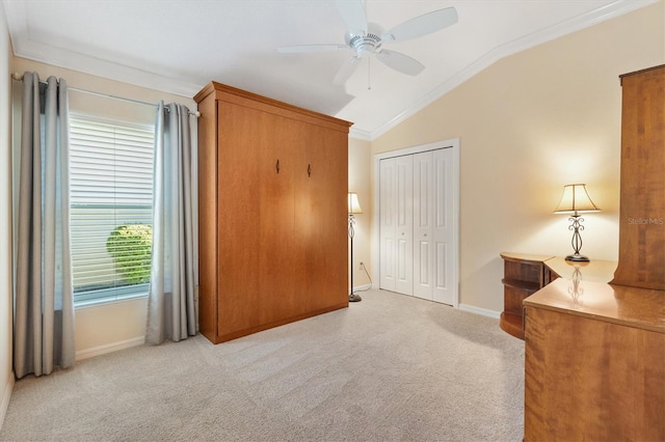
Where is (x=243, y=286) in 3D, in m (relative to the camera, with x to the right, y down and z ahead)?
(-0.87, 0.65, 3.03)

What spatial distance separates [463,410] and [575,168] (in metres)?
2.59

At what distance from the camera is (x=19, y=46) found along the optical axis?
227cm

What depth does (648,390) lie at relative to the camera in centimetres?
107

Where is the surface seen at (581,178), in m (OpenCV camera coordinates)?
(2.43, -0.41, 3.02)

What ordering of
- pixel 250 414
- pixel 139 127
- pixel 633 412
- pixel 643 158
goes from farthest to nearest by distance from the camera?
pixel 139 127, pixel 250 414, pixel 643 158, pixel 633 412

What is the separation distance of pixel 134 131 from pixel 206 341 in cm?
206

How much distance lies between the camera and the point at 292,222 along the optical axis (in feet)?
11.2

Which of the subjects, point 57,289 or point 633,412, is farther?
point 57,289

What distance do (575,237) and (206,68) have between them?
155 inches

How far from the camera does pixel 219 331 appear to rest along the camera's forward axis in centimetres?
286

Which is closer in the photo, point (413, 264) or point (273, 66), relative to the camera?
point (273, 66)

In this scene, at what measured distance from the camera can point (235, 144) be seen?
2.94m

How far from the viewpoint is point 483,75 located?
3.67 m

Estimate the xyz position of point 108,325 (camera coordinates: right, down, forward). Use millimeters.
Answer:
(-1966, 917, 2709)

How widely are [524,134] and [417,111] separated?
144 cm

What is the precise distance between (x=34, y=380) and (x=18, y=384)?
0.08 metres

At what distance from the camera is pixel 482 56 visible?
3562 millimetres

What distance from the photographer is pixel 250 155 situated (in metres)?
3.05

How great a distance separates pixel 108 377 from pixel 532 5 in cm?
470

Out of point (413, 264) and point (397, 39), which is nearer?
point (397, 39)

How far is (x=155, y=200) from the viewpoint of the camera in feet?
9.16

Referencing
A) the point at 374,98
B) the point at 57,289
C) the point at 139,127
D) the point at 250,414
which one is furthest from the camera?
the point at 374,98
